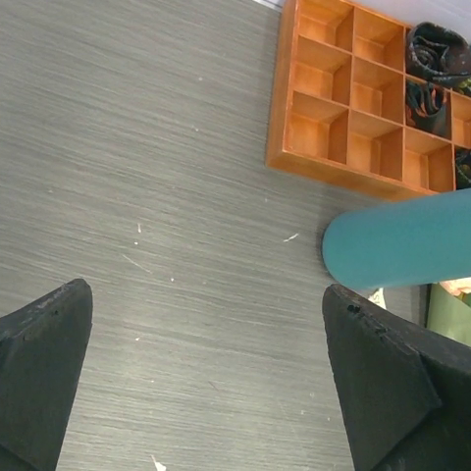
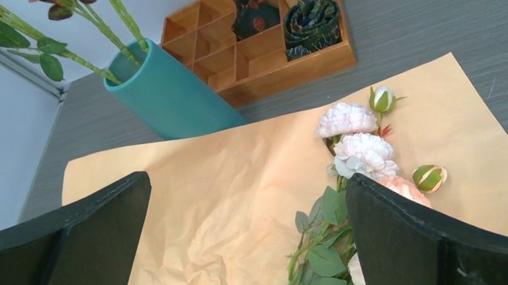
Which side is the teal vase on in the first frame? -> Right.
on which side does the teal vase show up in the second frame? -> Left.
